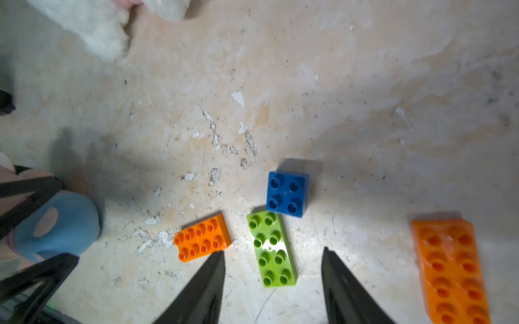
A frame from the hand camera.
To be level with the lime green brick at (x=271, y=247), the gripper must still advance 2 in.
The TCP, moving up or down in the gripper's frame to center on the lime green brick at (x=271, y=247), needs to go 2 in down.
